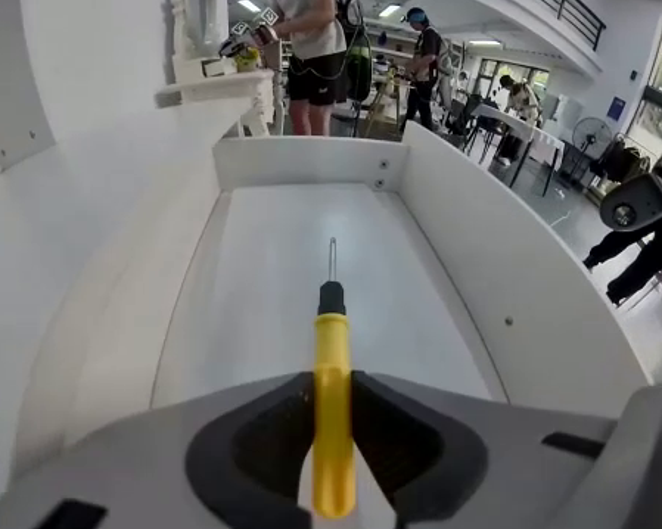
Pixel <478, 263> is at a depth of 18.9 cm.
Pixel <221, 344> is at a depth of 14.8 cm.
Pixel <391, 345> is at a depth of 16.1 cm.
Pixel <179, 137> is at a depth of 15.4 cm.
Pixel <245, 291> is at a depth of 18.1 cm.
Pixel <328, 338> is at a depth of 11.6 cm.
